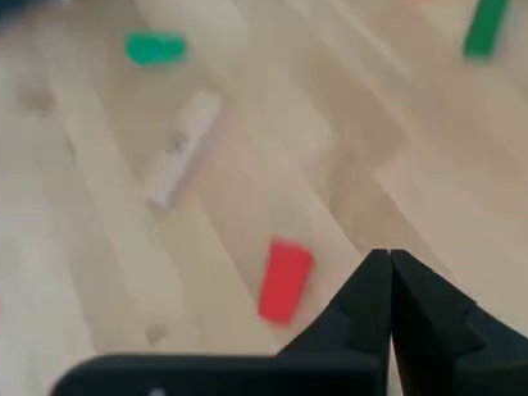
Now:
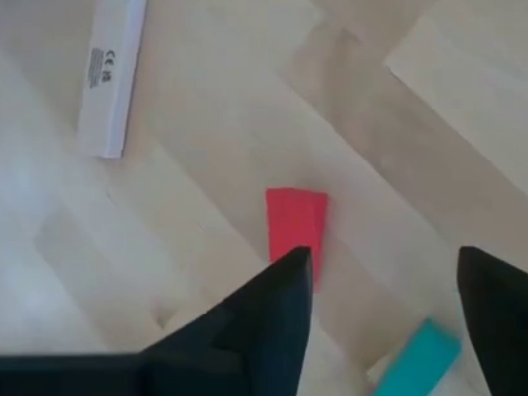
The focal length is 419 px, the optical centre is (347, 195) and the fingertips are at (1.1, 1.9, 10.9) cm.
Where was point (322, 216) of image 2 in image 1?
[307, 271]
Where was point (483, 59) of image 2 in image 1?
[438, 182]
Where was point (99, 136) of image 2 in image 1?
[162, 185]
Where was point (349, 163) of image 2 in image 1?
[334, 237]
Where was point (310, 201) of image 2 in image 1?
[302, 259]
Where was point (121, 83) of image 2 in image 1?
[188, 156]
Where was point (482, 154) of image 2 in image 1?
[429, 243]
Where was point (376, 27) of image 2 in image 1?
[370, 150]
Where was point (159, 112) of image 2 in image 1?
[208, 180]
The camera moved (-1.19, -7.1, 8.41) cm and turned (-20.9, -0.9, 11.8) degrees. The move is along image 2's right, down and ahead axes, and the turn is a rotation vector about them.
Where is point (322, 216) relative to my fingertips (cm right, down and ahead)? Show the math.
Match in image 1: (307, 271)
Lens distortion: small
Corrected for the turn = (307, 271) rotated by (20.9, 0.9, -11.8) degrees = (314, 123)
Parallax in y = 123 - 216 = -93 px
Pixels from centre = 123 - 195 = -72 px
Depth = (focal length * move down - pixels from centre * move ahead) / parallax = (419 * (-7.1) - (-72) * 8.41) / (-93) = (-2974.9 - (-605.52)) / (-93) = -2369.38 / (-93) = 25.5 cm
Right of the camera = (x - centre x) * depth / focal length = (322 - 347) * 25.5 / 419 = -1.5 cm
Down from the camera = (y - centre y) * depth / focal length = (216 - 195) * 25.5 / 419 = 1.3 cm
Offset = (right, down, depth) - fingertips = (-1.5, 1.3, 25.5) - (1.1, 1.9, 10.9) = (-2.6, -0.6, 14.6) cm
Would the fingertips close on that exact spot? no
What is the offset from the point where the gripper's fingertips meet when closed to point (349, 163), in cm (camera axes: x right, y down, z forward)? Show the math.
Match in image 1: (334, 237)
Lens distortion: small
Corrected for the turn = (334, 237) rotated by (20.9, 0.9, -11.8) degrees = (333, 84)
Parallax in y = 84 - 163 = -79 px
Pixels from centre = 84 - 195 = -111 px
Depth = (focal length * move down - pixels from centre * move ahead) / parallax = (419 * (-7.1) - (-111) * 8.41) / (-79) = (-2974.9 - (-933.51)) / (-79) = -2041.39 / (-79) = 25.8 cm
Right of the camera = (x - centre x) * depth / focal length = (349 - 347) * 25.8 / 419 = 0.1 cm
Down from the camera = (y - centre y) * depth / focal length = (163 - 195) * 25.8 / 419 = -2.0 cm
Offset = (right, down, depth) - fingertips = (0.1, -2.0, 25.8) - (1.1, 1.9, 10.9) = (-1.0, -3.9, 14.9) cm
Would the fingertips close on that exact spot? no
